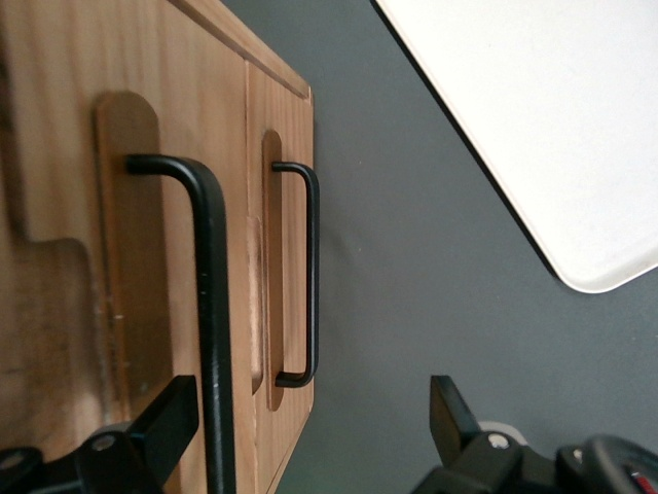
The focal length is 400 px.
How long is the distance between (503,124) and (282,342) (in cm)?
27.7

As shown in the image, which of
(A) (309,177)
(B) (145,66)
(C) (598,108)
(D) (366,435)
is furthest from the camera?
(D) (366,435)

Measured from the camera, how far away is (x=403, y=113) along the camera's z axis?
381 mm

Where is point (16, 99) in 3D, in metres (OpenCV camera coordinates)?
(-0.081, -0.038, 0.100)

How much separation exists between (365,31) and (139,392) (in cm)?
36.1

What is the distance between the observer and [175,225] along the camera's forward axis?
0.16m

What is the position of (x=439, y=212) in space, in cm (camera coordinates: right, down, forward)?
(10.4, -3.4, 39.1)

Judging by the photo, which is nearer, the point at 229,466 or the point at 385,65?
the point at 229,466

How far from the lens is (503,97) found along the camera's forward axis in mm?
359

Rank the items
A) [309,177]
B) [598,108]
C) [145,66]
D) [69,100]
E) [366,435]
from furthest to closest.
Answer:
[366,435] → [598,108] → [309,177] → [145,66] → [69,100]

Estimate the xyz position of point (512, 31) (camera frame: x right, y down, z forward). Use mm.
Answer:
(159, -192, 349)

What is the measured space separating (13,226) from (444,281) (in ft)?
1.18

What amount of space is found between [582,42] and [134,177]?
38.2 centimetres

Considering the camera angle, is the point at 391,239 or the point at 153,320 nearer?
the point at 153,320

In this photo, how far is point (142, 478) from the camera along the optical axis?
0.08 m

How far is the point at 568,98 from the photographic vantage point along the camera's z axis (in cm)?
34.9

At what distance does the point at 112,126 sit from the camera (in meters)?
0.13

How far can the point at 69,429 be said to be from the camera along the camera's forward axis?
0.396 feet

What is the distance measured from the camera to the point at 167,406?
0.388ft

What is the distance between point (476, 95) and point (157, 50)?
0.30 meters

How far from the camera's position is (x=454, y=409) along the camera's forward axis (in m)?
0.11

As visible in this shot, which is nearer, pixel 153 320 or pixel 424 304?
pixel 153 320

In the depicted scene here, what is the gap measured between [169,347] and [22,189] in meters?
0.08
